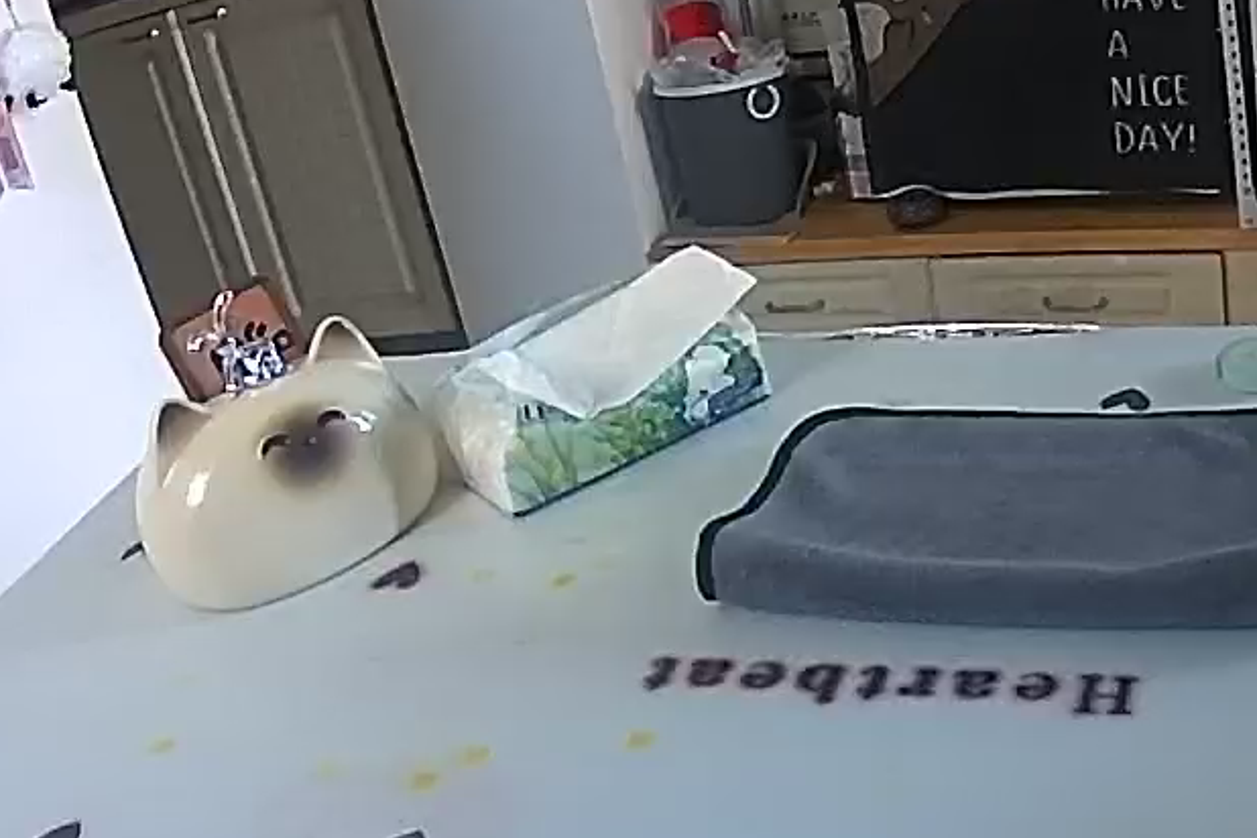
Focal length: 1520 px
Would a person carrying the tissue pack over to the grey towel at <879, 513> have to move it toward the right or the left side of the photo?
right
In relation to the tissue pack, is the cream cat-shaped ceramic right or left in the image?
left
